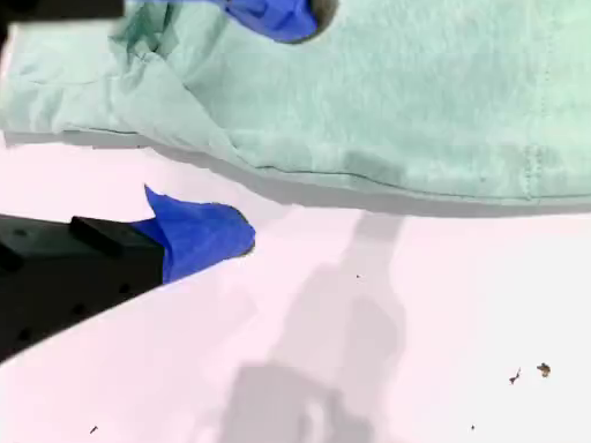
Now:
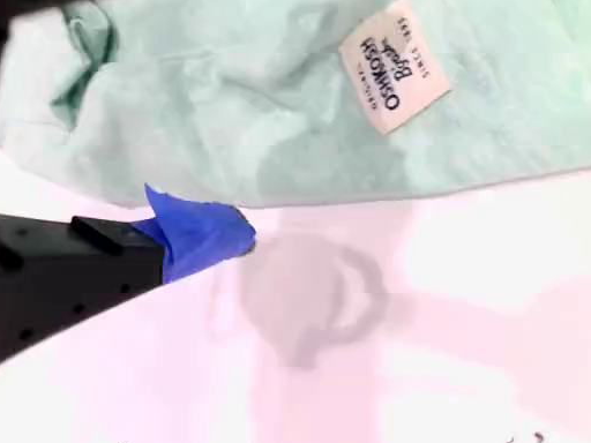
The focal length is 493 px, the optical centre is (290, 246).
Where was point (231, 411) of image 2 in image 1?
[219, 400]
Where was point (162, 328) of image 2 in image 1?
[166, 315]
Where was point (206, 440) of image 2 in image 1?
[181, 436]
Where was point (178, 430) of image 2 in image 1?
[151, 428]
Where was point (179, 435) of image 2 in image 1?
[151, 433]
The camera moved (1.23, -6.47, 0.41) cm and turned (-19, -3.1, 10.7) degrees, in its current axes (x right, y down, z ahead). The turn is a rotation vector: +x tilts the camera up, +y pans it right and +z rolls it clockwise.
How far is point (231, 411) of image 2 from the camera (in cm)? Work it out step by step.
Same point in image 1: (219, 400)
Lens distortion: too large to triangulate
Depth by eye ≈ 18.4 cm
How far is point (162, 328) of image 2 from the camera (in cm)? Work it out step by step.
Same point in image 1: (166, 315)
Lens distortion: too large to triangulate
Depth by eye ≈ 19.9 cm
